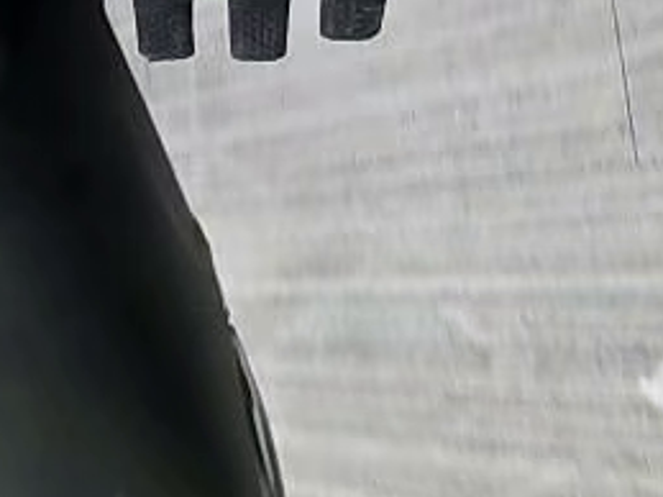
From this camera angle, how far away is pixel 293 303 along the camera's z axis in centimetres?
82.2

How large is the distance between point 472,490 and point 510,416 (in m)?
0.076

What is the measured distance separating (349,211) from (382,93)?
0.120m

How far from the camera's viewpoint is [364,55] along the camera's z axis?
75.0cm

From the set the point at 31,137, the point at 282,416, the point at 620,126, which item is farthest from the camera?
the point at 282,416

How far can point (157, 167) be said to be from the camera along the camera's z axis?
0.218 ft

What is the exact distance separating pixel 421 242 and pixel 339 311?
0.378 feet

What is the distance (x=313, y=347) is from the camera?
0.810 meters

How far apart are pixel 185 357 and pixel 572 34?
0.633m

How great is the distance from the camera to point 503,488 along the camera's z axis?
712 mm

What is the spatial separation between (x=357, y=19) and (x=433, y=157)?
563 mm

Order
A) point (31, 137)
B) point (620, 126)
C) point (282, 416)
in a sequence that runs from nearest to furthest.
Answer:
point (31, 137), point (620, 126), point (282, 416)

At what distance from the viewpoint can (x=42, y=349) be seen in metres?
0.058

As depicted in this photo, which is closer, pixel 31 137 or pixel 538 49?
pixel 31 137

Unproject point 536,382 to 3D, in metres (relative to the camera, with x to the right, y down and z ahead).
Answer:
(0.161, 0.105, 0.688)

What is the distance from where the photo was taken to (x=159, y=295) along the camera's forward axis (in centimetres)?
6.5

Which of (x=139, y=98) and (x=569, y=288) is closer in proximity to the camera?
(x=139, y=98)

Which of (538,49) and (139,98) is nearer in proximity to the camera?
(139,98)

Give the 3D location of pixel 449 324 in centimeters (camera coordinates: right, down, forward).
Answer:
(10.0, 6.4, 72.7)

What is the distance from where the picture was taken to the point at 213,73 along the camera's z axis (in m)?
0.859

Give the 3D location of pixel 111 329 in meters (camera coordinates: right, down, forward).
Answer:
(-0.018, 0.007, 0.061)

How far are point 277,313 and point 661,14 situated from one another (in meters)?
0.452

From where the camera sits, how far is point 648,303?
634 mm
